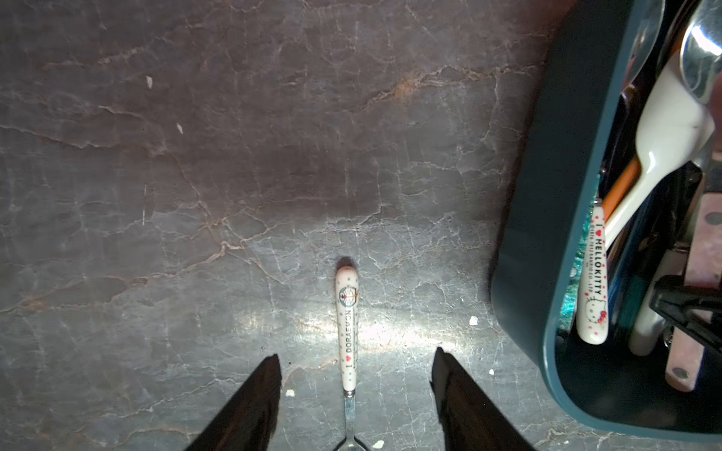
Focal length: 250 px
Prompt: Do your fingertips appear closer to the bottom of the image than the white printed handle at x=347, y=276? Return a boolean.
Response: True

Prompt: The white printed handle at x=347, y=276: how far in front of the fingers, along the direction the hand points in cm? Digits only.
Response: 7.0

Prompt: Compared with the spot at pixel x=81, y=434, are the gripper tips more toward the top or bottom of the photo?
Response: Top

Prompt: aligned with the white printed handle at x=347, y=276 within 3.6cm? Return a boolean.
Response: True

